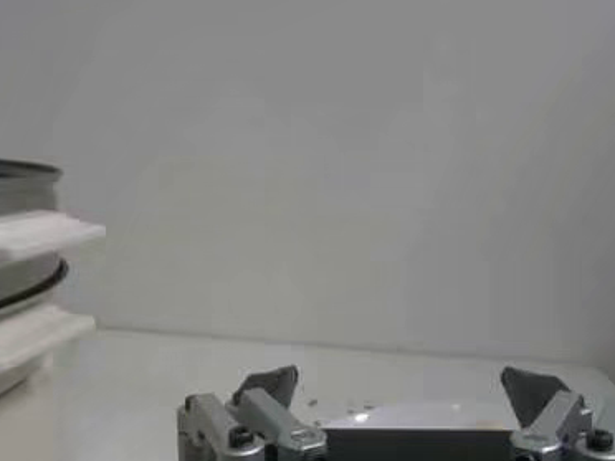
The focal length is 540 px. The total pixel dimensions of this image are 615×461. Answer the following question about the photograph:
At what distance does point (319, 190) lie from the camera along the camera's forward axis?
66.0 centimetres

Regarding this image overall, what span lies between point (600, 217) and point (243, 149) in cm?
43.4

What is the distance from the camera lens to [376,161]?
642 millimetres

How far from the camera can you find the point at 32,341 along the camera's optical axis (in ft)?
1.081

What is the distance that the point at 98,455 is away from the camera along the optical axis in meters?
0.450

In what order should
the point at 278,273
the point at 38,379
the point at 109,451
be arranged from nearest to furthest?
the point at 38,379
the point at 109,451
the point at 278,273

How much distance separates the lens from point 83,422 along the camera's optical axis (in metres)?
0.501

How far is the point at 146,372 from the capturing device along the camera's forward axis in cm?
60.8

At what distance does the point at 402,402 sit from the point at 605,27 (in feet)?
1.528

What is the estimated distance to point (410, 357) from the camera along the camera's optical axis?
0.660m

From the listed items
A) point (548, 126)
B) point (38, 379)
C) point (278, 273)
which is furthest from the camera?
point (278, 273)

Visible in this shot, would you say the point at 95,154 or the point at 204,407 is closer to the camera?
the point at 204,407

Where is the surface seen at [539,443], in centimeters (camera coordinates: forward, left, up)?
(14.2, -6.5, -6.0)

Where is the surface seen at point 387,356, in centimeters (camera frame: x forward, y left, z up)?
(65.9, -10.0, -15.5)

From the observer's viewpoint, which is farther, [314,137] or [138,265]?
[138,265]

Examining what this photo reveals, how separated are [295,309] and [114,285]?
23.5 centimetres

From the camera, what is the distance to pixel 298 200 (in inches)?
26.27

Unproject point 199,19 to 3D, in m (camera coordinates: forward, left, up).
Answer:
(0.656, 0.123, 0.245)

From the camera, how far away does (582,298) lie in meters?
0.621

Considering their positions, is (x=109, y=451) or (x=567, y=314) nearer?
(x=109, y=451)

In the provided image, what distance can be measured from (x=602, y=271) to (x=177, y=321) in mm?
536

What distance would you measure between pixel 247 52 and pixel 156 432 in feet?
1.387

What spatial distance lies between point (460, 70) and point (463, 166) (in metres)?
0.109
